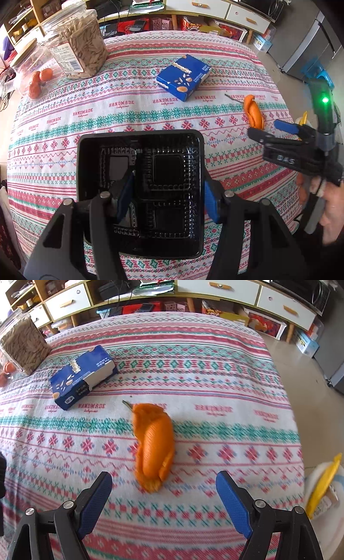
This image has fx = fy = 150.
In this image, the depth of the surface at (x=268, y=381) is roughly 18.8 cm.
Of the orange peel at (x=155, y=441) and the patterned tablecloth at (x=213, y=382), the shallower in depth is the orange peel.
From where the picture was taken, the surface at (x=184, y=444) is about 13.9 cm away.
From where the picture was taken, the surface at (x=105, y=365) is about 16.1 cm away.
The camera is separated from the surface at (x=243, y=492) by 8.0 cm.
Of the surface at (x=155, y=350) and the surface at (x=74, y=438), the one sitting further away is the surface at (x=155, y=350).
